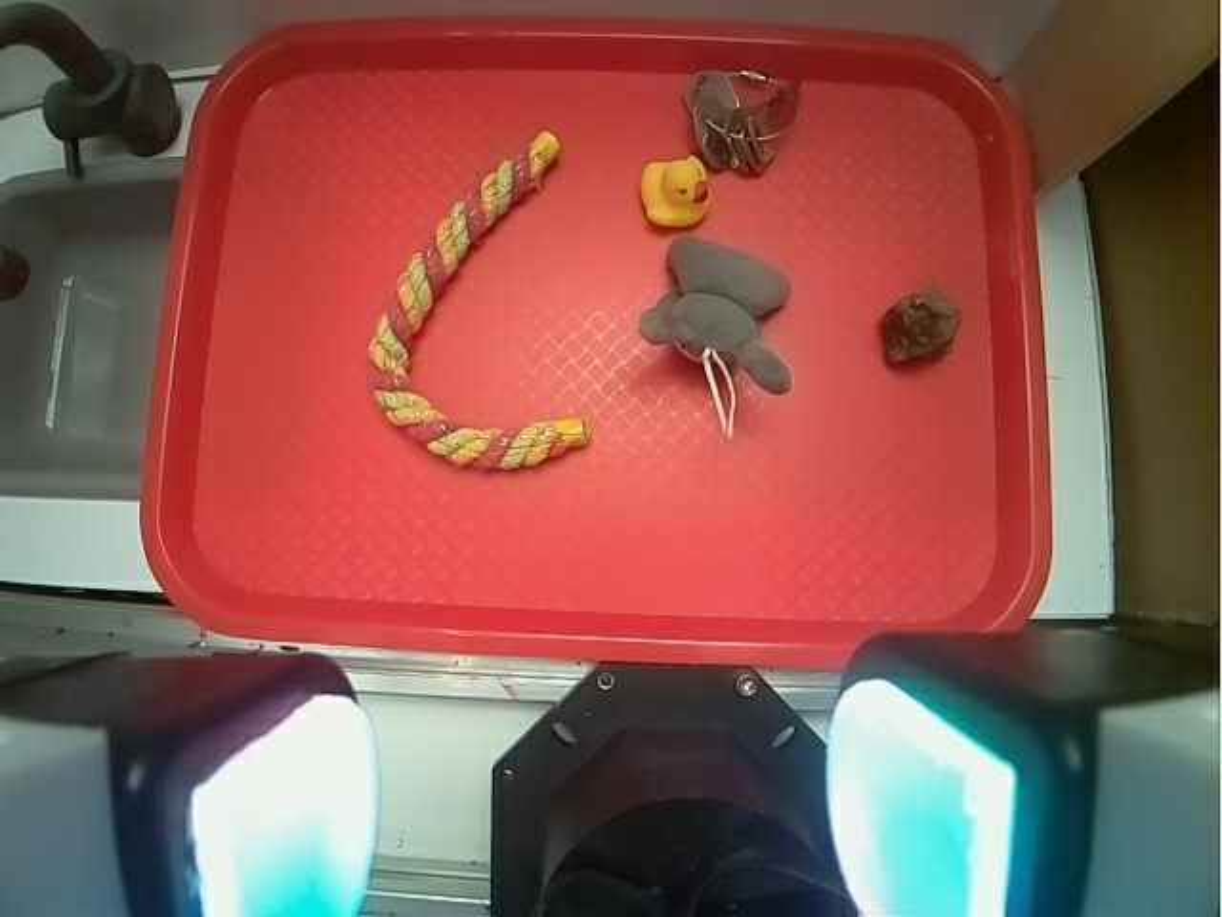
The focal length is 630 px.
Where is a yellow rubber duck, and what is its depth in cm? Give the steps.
Location: (673, 190)
Edge pixels: (674, 159), (674, 228)
Apparent size = 228 − 159 = 69 px
True size ≈ 3.0 cm
Distance from the camera = focal length × true size / apparent size = 630 × 3.0 / 69 = 27.4 cm
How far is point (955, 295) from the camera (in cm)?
29.2
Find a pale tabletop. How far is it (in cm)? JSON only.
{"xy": [1091, 383], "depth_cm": 29.1}
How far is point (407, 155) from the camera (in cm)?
30.3
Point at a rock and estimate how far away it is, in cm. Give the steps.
Location: (921, 323)
Edge pixels: (880, 334), (961, 319)
Apparent size = √((961 − 880)² + (334 − 319)²) = 82 px
True size ≈ 3.3 cm
Distance from the camera = focal length × true size / apparent size = 630 × 3.3 / 82 = 25.4 cm
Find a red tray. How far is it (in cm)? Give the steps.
Location: (575, 572)
Edge pixels: (163, 324), (1041, 357)
Apparent size = √((1041 − 163)² + (357 − 324)²) = 879 px
True size ≈ 40.8 cm
Distance from the camera = focal length × true size / apparent size = 630 × 40.8 / 879 = 29.2 cm
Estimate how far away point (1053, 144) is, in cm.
27.5
